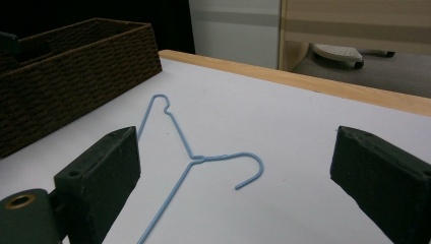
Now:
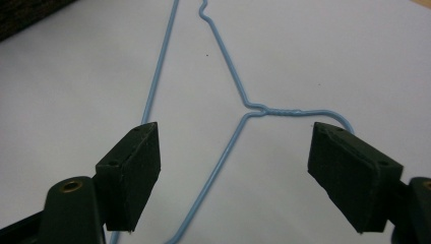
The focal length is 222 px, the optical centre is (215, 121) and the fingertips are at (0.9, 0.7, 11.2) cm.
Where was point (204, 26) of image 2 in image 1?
[167, 118]
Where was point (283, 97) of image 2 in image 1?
[215, 149]
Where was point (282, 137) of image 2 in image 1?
[214, 173]
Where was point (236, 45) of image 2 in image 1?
[186, 125]
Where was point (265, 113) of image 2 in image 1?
[203, 160]
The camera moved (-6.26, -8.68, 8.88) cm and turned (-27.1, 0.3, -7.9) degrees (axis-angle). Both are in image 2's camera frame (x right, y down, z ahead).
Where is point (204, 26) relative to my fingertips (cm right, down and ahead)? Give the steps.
Same point in image 1: (167, 118)
Lens distortion: small
With the camera's turn undone = (167, 118) rotated by (27.1, -0.3, 7.9) degrees = (168, -4)
Parallax in x = 168 - 204 = -36 px
Pixels from centre = 168 - 215 = -47 px
Depth = (focal length × move right - pixels from centre × move ahead) / parallax = (222 × (-6.26) - (-47) × 8.88) / (-36) = (-1389.72 - (-417.36)) / (-36) = -972.36 / (-36) = 27.0 cm
Right of the camera = (x - centre x) × depth / focal length = (204 - 215) × 27.0 / 222 = -1.3 cm
Down from the camera = (y - centre y) × depth / focal length = (26 - 121) × 27.0 / 222 = -11.6 cm
Offset = (right, down, depth) - fingertips = (-1.3, -11.6, 27.0) - (0.9, 0.7, 11.2) = (-2.2, -12.3, 15.8) cm
Would the fingertips close on that exact spot? no
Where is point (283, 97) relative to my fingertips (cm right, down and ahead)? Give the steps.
Same point in image 1: (215, 149)
Lens distortion: small
With the camera's turn undone = (215, 149) rotated by (27.1, -0.3, 7.9) degrees = (217, 41)
Parallax in x = 217 - 283 = -66 px
Pixels from centre = 217 - 215 = 2 px
Depth = (focal length × move right - pixels from centre × move ahead) / parallax = (222 × (-6.26) - 2 × 8.88) / (-66) = (-1389.72 - 17.76) / (-66) = -1407.48 / (-66) = 21.3 cm
Right of the camera = (x - centre x) × depth / focal length = (283 - 215) × 21.3 / 222 = 6.5 cm
Down from the camera = (y - centre y) × depth / focal length = (97 - 121) × 21.3 / 222 = -2.3 cm
Offset = (right, down, depth) - fingertips = (6.5, -2.3, 21.3) - (0.9, 0.7, 11.2) = (5.6, -3.0, 10.1) cm
Would the fingertips close on that exact spot? no
